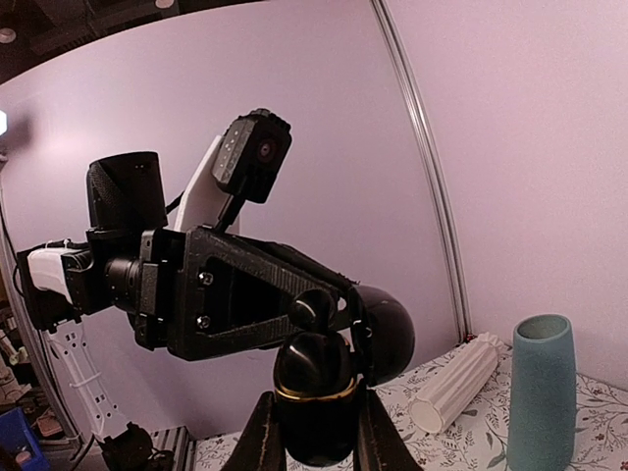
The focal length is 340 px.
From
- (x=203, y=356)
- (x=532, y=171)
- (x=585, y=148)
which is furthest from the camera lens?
(x=532, y=171)

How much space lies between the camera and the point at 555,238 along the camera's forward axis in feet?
1.57

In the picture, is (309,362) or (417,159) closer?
(309,362)

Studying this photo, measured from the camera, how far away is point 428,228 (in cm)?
77.7

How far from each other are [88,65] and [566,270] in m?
1.06

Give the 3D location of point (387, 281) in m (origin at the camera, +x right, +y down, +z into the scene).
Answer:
(0.164, 0.108, 0.754)

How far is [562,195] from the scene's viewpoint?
445 mm

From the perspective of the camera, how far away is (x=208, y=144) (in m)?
0.66

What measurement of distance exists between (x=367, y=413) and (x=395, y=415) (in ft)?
1.88

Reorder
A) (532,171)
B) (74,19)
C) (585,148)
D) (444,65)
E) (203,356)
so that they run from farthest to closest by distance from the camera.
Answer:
(74,19) > (444,65) > (532,171) > (585,148) > (203,356)

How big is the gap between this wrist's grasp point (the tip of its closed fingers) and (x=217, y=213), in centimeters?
13.6

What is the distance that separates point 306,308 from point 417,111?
0.77 m

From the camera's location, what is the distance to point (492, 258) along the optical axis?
66.1 centimetres

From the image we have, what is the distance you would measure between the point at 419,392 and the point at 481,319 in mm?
350

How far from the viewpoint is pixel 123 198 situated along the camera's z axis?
0.21 metres

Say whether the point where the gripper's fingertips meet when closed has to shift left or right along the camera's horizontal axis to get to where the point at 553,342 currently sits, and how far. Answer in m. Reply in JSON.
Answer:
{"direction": "right", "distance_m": 0.247}

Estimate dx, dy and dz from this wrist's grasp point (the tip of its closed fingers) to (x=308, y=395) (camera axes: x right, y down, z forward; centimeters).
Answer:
(-0.3, -1.3, -1.9)

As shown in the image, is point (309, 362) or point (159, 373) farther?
point (159, 373)

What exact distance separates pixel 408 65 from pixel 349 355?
0.83m

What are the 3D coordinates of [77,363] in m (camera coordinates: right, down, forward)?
(-0.358, 0.194, 0.388)

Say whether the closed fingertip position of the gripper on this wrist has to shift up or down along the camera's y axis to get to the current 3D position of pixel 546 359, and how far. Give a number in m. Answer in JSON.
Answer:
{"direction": "down", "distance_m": 0.080}

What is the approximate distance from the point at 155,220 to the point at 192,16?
66.8 cm

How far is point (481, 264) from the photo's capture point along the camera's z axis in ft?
2.30

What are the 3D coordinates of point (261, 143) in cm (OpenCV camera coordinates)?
(-3.1, -5.2, 18.7)

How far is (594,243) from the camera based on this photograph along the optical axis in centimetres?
40.0

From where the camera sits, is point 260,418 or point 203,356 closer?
point 260,418

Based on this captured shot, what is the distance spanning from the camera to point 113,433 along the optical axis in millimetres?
388
